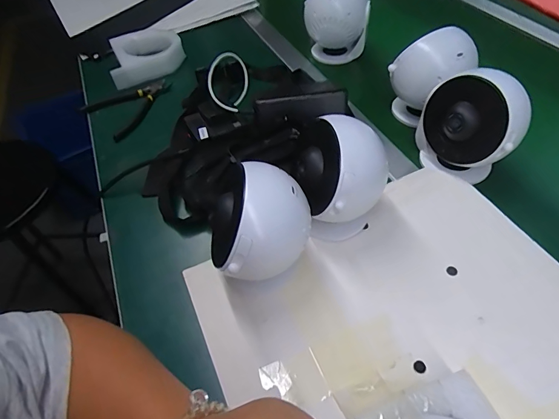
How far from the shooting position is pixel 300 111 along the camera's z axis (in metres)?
0.491

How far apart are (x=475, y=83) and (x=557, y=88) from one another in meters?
0.719

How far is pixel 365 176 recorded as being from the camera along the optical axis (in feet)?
1.144

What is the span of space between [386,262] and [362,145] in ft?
0.419

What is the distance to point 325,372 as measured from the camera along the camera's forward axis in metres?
0.321

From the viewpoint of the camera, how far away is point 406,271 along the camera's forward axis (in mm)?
380

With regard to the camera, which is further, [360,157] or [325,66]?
[325,66]

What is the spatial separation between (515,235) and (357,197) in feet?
0.608

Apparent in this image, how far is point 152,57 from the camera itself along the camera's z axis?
658 mm

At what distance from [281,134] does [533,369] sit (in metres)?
0.362

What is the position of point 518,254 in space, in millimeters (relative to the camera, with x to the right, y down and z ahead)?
(246, 47, 379)

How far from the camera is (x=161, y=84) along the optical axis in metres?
0.636

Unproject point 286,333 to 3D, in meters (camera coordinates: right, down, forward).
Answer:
(0.007, 0.117, 0.346)

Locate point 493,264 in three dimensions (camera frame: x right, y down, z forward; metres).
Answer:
(0.219, 0.056, 0.376)

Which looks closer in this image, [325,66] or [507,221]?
[507,221]

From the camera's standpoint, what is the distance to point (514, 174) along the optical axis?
101.6cm

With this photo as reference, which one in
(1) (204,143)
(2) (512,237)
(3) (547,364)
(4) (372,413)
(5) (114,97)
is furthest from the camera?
(5) (114,97)

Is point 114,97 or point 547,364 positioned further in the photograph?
point 114,97

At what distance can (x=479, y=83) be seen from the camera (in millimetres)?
395

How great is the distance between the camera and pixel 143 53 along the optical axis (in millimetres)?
679

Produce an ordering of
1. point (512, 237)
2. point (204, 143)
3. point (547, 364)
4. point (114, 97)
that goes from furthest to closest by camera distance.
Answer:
1. point (114, 97)
2. point (204, 143)
3. point (512, 237)
4. point (547, 364)

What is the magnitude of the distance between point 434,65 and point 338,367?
38.5 cm

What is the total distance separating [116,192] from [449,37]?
465mm
